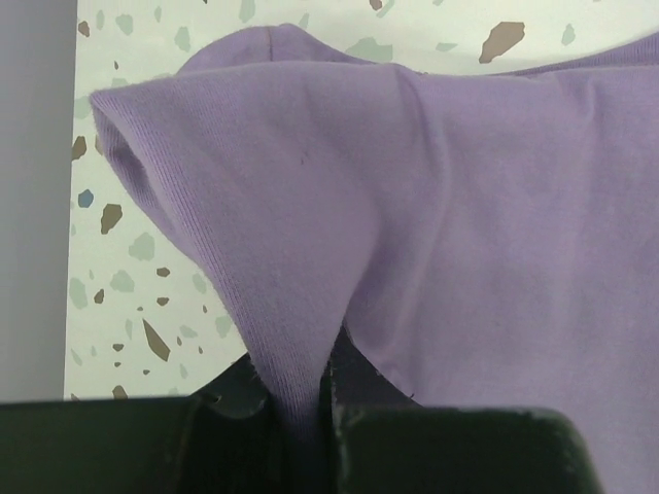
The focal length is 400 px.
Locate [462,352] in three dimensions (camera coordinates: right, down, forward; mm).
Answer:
(62, 50, 196)

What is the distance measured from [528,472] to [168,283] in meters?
0.268

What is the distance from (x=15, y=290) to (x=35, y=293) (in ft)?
0.040

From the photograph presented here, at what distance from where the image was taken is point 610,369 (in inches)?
6.90

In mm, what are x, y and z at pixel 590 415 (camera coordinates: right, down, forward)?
(115, 75, 180)

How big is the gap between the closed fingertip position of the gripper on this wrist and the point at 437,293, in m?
0.073

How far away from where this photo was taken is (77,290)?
296 mm

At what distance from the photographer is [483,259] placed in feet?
0.622

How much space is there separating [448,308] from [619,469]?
0.102 metres

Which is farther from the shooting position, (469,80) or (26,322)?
(26,322)

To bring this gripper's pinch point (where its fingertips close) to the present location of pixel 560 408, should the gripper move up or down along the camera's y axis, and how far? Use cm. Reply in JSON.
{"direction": "down", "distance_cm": 4.9}

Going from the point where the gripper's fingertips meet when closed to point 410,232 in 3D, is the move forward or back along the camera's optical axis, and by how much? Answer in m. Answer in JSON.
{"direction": "forward", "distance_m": 0.037}

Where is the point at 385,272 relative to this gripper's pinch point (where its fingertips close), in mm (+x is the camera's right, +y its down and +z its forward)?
(31, -14, 34)

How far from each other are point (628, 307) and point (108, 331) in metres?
0.318

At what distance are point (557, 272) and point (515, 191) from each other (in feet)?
0.134

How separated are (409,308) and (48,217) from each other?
0.886ft

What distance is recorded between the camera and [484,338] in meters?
0.193

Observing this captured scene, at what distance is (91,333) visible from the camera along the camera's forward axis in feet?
0.976

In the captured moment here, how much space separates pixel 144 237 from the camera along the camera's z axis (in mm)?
268

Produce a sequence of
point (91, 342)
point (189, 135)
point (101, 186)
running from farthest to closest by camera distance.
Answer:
1. point (91, 342)
2. point (101, 186)
3. point (189, 135)

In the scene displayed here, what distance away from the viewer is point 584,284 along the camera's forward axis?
0.176 meters

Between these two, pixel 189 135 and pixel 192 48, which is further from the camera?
pixel 192 48

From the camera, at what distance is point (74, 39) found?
0.882ft

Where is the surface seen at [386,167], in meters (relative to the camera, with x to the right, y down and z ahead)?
(0.022, -0.036, 0.173)

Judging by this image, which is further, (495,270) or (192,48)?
(192,48)

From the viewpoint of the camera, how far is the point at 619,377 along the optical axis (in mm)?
174

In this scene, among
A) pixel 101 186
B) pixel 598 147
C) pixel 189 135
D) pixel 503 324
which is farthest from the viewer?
pixel 101 186
